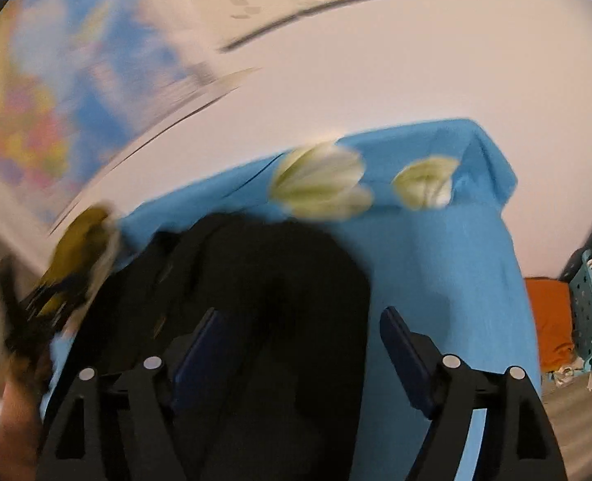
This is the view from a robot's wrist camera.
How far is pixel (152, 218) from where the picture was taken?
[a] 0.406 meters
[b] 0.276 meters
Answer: [a]
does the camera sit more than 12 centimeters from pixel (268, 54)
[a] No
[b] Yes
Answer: [b]
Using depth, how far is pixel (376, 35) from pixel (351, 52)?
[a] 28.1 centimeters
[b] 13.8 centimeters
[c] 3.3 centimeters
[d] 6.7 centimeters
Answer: [c]
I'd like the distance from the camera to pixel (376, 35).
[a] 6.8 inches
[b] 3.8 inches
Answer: [a]
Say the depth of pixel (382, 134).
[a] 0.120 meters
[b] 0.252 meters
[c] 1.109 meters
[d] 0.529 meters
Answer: [b]
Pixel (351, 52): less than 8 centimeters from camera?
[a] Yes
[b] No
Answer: [b]
